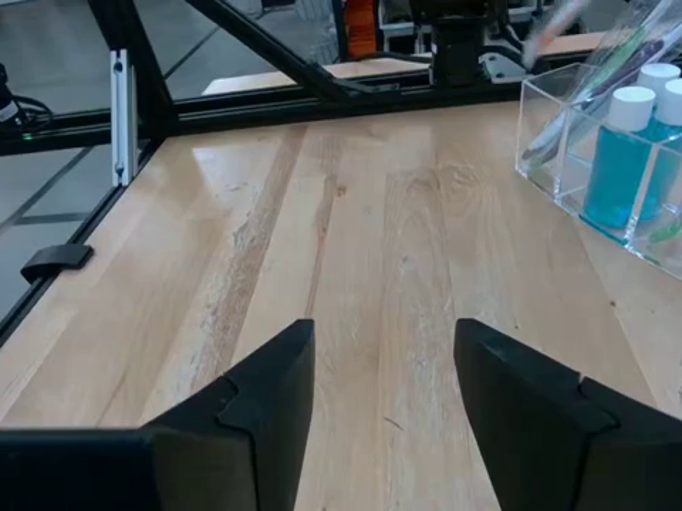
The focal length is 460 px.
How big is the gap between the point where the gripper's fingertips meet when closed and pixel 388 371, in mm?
164

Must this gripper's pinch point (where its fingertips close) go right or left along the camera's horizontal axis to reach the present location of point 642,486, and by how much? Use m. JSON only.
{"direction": "right", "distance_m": 0.022}

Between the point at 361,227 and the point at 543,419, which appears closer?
the point at 543,419

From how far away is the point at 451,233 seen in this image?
13.75 inches

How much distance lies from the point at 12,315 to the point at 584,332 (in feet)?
1.33

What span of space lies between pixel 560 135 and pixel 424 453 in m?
0.25

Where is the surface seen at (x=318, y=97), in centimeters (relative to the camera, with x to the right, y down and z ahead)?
(-2.5, -18.2, 52.8)

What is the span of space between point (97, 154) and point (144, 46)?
19.2 centimetres

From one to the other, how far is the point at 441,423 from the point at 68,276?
32.6 cm

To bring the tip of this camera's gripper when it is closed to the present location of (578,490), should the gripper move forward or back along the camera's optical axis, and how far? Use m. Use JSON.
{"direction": "back", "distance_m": 0.049}

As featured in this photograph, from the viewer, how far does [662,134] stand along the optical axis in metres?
0.27

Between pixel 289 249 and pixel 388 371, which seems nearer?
pixel 388 371

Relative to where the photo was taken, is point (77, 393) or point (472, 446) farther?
point (77, 393)

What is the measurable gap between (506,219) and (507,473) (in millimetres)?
297

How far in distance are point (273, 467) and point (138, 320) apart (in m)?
0.30

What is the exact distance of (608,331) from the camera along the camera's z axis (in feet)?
0.86

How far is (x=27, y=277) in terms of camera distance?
39.2cm

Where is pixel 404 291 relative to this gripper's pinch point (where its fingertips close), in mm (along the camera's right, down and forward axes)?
(32, 5, 203)

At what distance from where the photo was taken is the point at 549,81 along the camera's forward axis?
359 millimetres

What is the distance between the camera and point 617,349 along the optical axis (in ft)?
0.83

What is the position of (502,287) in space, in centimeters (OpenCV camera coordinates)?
(10.6, 2.1, 30.0)

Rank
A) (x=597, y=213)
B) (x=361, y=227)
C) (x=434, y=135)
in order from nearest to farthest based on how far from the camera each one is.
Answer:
(x=597, y=213) → (x=361, y=227) → (x=434, y=135)

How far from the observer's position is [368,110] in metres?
0.53

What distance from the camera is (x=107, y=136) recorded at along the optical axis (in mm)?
586

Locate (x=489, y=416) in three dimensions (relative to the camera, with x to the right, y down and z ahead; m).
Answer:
(0.028, 0.031, 0.087)

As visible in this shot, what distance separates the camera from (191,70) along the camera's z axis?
3466 mm

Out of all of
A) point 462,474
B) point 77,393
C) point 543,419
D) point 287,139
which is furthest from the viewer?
point 287,139
